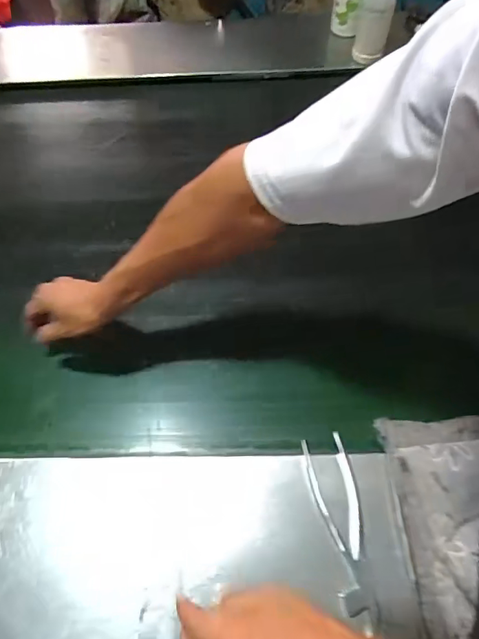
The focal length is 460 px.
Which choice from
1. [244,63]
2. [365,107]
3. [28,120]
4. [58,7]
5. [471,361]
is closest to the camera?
[365,107]

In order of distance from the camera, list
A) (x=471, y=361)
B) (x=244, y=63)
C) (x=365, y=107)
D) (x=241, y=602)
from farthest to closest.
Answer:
(x=244, y=63) → (x=471, y=361) → (x=241, y=602) → (x=365, y=107)

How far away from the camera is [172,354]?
680mm

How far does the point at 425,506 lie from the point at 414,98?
423mm

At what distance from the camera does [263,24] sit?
970 mm

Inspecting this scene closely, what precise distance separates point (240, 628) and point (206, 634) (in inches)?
1.43

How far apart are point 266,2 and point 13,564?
54.55 inches

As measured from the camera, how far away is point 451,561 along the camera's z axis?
0.495m

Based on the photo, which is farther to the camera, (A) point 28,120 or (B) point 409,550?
(A) point 28,120

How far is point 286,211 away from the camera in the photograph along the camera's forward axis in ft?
1.208

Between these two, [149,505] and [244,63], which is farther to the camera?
[244,63]

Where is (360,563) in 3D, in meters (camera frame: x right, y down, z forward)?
(0.127, 0.251, 0.536)

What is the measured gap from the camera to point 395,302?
0.631m

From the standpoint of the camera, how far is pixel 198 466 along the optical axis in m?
0.577

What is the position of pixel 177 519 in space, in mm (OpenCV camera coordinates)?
(-73, 223, 563)

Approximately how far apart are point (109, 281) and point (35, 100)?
64.3cm

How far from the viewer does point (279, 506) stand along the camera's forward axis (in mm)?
572

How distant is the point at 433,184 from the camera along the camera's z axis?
0.285 meters

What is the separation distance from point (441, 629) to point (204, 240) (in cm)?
43.8

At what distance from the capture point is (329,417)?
2.035 feet

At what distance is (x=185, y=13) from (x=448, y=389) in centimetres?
122.4

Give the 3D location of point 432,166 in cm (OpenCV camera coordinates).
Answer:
(11.8, -9.7, 27.5)

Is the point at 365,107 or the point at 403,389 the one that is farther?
the point at 403,389
